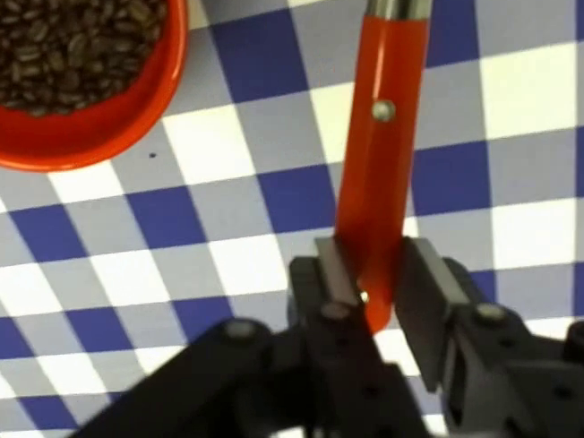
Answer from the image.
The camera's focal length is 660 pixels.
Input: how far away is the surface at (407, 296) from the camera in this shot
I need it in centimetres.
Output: 15.9 centimetres
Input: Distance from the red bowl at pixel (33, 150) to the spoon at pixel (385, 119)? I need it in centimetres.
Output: 22.2 centimetres
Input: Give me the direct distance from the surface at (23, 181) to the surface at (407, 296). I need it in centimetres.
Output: 30.1 centimetres
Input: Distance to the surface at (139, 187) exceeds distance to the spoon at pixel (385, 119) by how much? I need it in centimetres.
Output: 23.3 centimetres
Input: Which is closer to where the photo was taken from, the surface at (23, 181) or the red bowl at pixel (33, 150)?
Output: The red bowl at pixel (33, 150)
